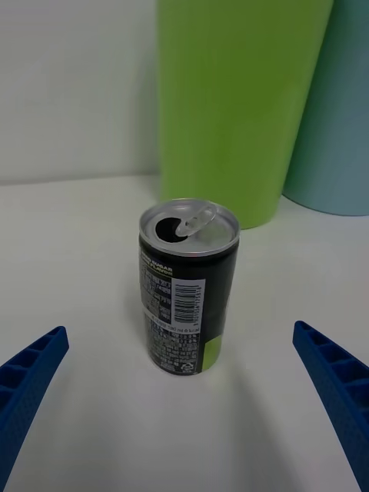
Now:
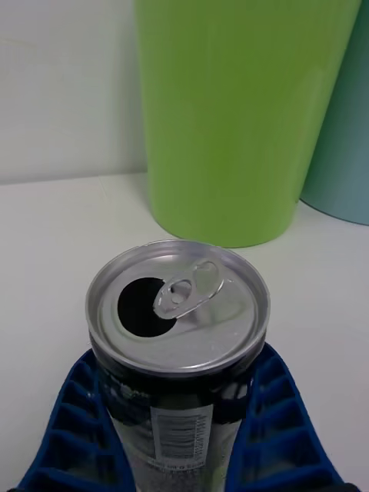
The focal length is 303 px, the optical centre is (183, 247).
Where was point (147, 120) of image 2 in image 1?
[162, 129]
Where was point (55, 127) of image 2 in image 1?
[80, 134]
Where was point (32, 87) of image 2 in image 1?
[64, 102]
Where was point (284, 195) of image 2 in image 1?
[268, 188]
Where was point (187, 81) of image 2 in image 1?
[194, 101]
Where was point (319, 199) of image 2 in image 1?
[298, 194]
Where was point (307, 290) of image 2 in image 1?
[286, 260]
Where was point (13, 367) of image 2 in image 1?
[67, 309]
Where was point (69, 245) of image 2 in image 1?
[96, 228]
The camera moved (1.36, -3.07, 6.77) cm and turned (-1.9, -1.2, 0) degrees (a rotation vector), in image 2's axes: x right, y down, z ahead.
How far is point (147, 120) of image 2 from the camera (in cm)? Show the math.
Match in image 1: (162, 129)
Lens distortion: small
Corrected for the turn = (162, 129) rotated by (1.9, 1.2, 0) degrees = (168, 117)
Parallax in x = 168 − 147 = 21 px
Pixels from centre = 168 − 183 = -15 px
Depth = (focal length × move right − pixels from centre × move ahead) ÷ parallax = (303 × 1.36 − (-15) × 6.77) ÷ 21 = (412.08 − (-101.55)) ÷ 21 = 513.63 ÷ 21 = 24.5 cm
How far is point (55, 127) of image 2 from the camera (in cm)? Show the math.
Match in image 1: (80, 134)
Lens distortion: small
Corrected for the turn = (80, 134) rotated by (1.9, 1.2, 0) degrees = (86, 123)
Parallax in x = 86 − 55 = 31 px
Pixels from centre = 86 − 183 = -97 px
Depth = (focal length × move right − pixels from centre × move ahead) ÷ parallax = (303 × 1.36 − (-97) × 6.77) ÷ 31 = (412.08 − (-656.69)) ÷ 31 = 1068.77 ÷ 31 = 34.5 cm
